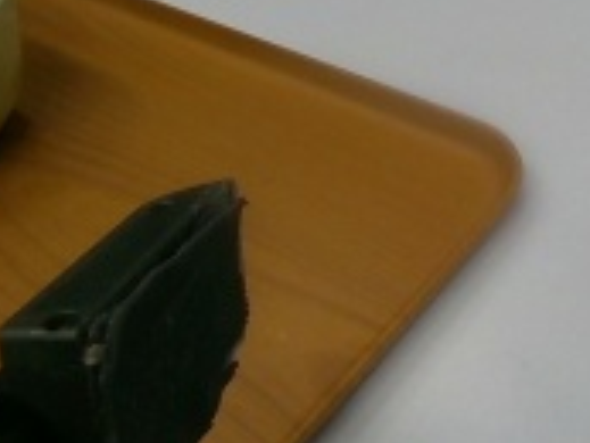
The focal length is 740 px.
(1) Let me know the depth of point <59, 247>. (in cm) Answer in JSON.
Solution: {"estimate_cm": 29.4}
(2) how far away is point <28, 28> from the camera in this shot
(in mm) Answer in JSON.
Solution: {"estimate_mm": 427}
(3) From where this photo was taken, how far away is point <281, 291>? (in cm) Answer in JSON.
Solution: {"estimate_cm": 26.1}
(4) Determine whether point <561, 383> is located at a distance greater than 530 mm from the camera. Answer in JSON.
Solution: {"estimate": false}
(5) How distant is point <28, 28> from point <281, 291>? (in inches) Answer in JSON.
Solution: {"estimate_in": 9.8}
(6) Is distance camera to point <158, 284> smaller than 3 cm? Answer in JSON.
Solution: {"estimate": false}
